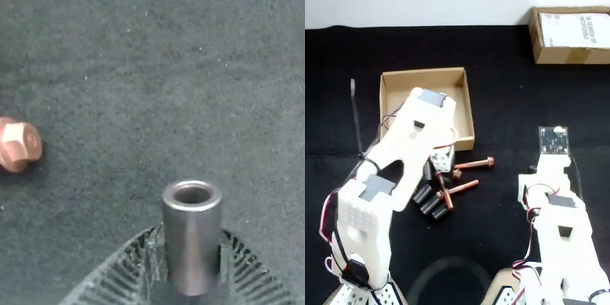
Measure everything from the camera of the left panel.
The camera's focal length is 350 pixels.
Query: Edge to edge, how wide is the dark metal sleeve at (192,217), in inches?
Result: Roughly 0.7 in.
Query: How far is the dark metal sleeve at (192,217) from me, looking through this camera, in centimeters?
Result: Roughly 10.7 cm.
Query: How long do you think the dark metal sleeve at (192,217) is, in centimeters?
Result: Roughly 3.9 cm.
